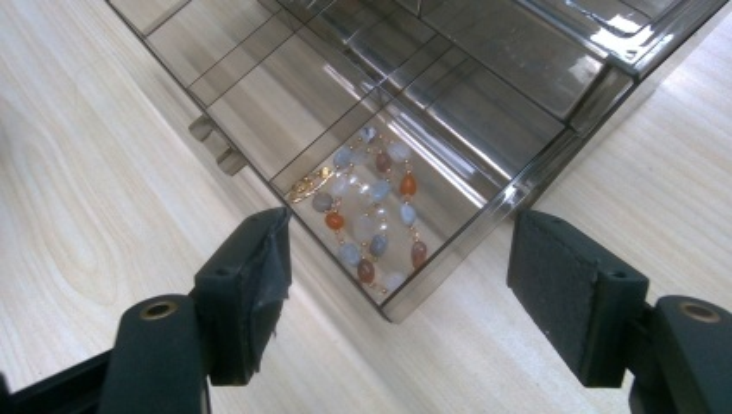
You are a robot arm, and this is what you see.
- Of the spot at pixel (x=178, y=125) and the spot at pixel (x=582, y=130), which sits deeper in the scene? Format: JSON
- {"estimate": "spot at pixel (x=178, y=125)"}
- Of the spot at pixel (x=510, y=340) and the spot at pixel (x=309, y=85), which sits deeper in the scene? Format: JSON
- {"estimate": "spot at pixel (x=309, y=85)"}
- Of the spot at pixel (x=465, y=287) and the spot at pixel (x=57, y=95), which sits deeper in the scene? Format: JSON
- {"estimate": "spot at pixel (x=57, y=95)"}
- Give me the range from the camera to the spot at pixel (x=297, y=318). Give it in m. Format: JSON
- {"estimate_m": 0.182}
- Calculate the distance from the spot at pixel (x=582, y=130) to the spot at pixel (x=297, y=318). Give it in m. Format: JSON
- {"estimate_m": 0.144}
- For the log: distance between the spot at pixel (x=309, y=85) and the spot at pixel (x=57, y=95), in m? Format: JSON
- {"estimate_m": 0.169}
